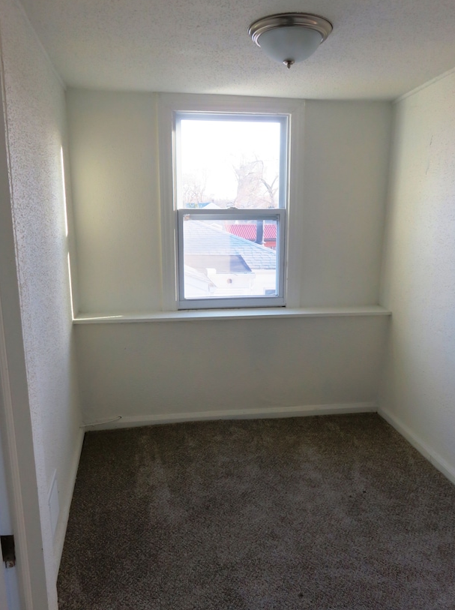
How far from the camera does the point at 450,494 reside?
2.24 m

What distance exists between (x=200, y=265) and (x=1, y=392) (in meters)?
1.86

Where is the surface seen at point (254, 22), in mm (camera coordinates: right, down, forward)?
(110, -1148, 1733)

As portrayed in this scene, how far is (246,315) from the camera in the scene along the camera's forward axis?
2914 millimetres

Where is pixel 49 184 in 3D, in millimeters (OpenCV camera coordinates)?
(-872, -592, 2090)

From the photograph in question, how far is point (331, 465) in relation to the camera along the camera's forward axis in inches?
98.4

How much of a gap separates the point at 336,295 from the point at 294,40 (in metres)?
1.78

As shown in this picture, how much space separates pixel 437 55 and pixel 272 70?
82 centimetres

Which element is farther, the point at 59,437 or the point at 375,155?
the point at 375,155

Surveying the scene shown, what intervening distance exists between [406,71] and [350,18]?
2.60 feet

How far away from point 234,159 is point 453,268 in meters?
1.56

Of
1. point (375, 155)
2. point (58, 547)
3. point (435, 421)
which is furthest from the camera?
point (375, 155)

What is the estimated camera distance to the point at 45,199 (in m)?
1.97

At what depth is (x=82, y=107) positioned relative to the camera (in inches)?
105

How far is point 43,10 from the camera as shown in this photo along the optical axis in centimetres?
163

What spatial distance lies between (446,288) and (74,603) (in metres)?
2.35

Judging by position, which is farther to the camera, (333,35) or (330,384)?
(330,384)

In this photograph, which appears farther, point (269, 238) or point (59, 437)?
point (269, 238)

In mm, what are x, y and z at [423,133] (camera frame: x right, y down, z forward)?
(1202, -1050, 2584)

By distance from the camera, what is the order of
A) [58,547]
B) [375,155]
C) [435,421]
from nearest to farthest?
[58,547], [435,421], [375,155]

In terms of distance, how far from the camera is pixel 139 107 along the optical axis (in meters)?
2.73

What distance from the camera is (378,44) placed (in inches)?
76.1

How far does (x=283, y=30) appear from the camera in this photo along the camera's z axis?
1.74 metres
